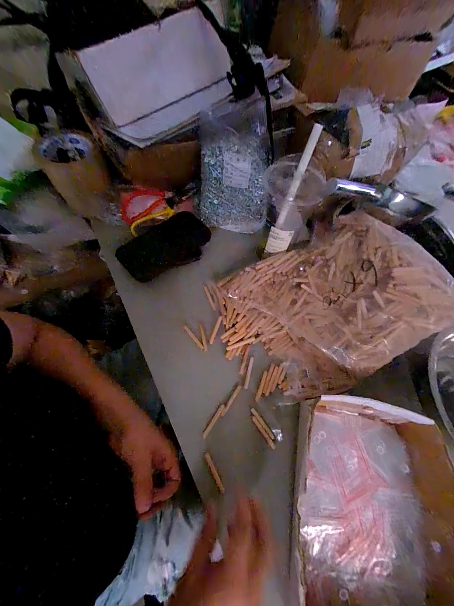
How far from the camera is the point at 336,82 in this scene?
1.567 feet

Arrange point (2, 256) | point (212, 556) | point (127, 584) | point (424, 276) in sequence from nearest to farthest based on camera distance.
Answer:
point (212, 556)
point (424, 276)
point (127, 584)
point (2, 256)

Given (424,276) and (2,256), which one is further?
(2,256)

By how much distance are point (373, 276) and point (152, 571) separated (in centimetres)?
60.4

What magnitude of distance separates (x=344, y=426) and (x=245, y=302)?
23.8cm

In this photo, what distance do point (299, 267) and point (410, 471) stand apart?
1.084 feet

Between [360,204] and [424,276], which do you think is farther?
[360,204]

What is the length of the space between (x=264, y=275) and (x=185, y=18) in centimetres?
35.1

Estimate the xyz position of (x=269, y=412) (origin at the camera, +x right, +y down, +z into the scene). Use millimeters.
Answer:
(65, 162, 322)

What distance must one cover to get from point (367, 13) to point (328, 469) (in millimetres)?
701

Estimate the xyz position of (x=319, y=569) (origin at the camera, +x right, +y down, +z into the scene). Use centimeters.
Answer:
(10.7, 30.7, 23.8)

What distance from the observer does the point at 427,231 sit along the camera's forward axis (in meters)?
0.378

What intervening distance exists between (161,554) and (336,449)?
1.186 ft

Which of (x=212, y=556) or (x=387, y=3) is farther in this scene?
(x=387, y=3)

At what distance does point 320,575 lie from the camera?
236 millimetres

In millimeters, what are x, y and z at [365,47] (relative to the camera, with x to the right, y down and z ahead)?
(256, -464, 431)

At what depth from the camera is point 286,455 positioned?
0.292m

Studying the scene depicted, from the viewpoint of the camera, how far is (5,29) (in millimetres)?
386

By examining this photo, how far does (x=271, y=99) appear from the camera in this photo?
44.8 cm

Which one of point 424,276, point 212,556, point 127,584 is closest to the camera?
point 212,556

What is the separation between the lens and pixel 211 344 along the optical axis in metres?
0.367

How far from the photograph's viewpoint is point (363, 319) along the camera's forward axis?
33.6 centimetres

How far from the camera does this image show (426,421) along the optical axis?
0.268 meters
